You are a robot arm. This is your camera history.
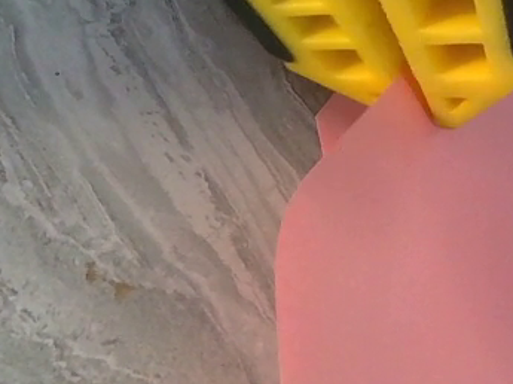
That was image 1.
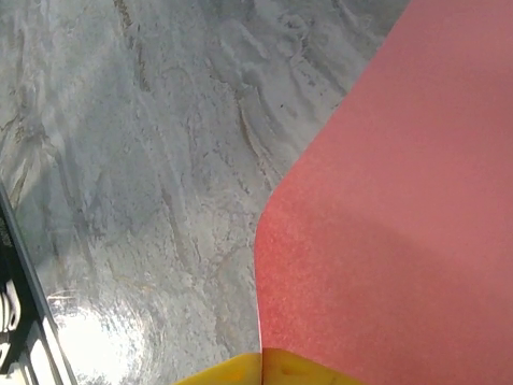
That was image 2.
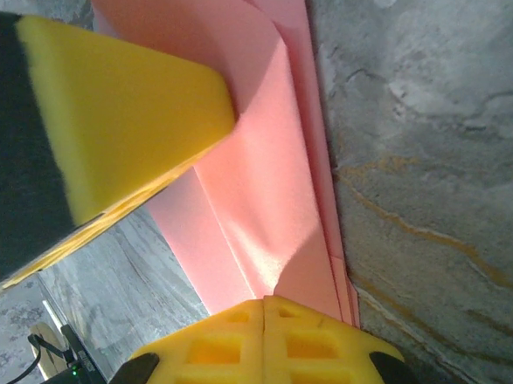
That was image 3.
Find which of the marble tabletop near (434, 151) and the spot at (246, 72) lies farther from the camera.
The spot at (246, 72) is more distant.
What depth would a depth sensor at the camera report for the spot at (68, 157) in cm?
Close to 5.6 centimeters.
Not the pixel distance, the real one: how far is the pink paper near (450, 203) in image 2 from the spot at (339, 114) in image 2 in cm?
roughly 4.7 centimeters
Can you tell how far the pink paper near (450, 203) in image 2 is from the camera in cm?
The pink paper near (450, 203) in image 2 sits about 10.9 centimeters away.
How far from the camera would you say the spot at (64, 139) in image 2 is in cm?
Somewhere near 30.2 centimeters.
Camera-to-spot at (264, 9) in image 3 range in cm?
6.5 centimeters or so.
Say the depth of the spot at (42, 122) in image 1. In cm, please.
Estimated at 14.2 centimeters.
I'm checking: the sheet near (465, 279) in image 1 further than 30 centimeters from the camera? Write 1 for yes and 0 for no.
0
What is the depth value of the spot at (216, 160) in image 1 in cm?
The spot at (216, 160) in image 1 sits about 14.9 centimeters away.
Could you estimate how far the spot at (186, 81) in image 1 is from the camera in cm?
Estimated at 15.7 centimeters.
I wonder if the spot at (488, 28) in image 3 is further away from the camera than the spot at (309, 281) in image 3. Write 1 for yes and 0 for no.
0
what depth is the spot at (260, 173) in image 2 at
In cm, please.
I'd say 16.1 centimeters.
